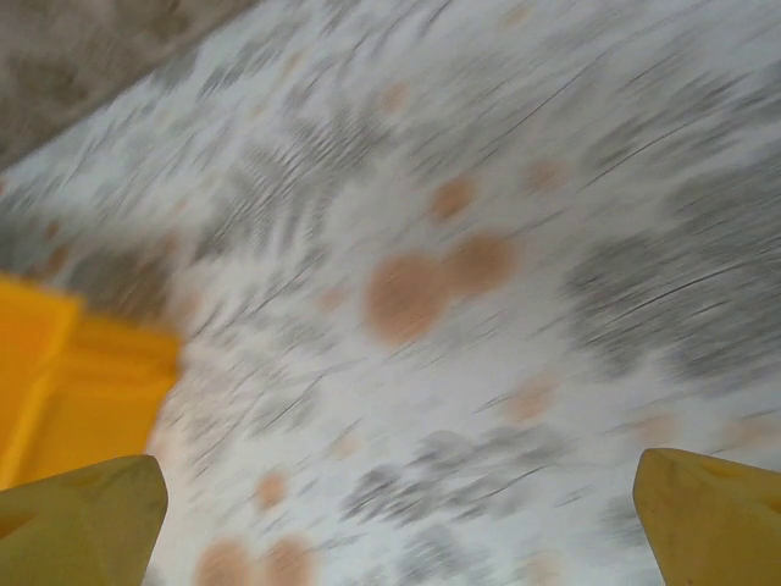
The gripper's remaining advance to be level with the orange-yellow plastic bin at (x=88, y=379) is 0.133 meters.
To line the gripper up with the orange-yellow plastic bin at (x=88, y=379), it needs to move 0.157 meters to the left.
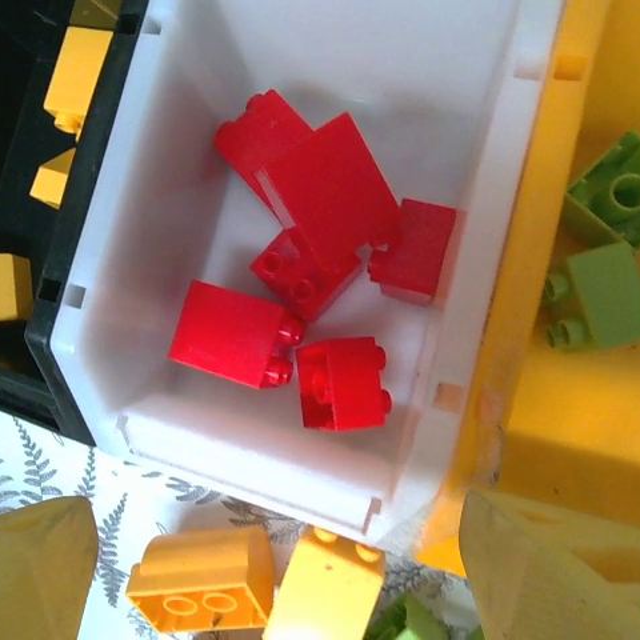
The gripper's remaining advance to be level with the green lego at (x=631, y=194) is 0.109 meters.
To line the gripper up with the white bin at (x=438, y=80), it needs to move 0.061 meters to the right.
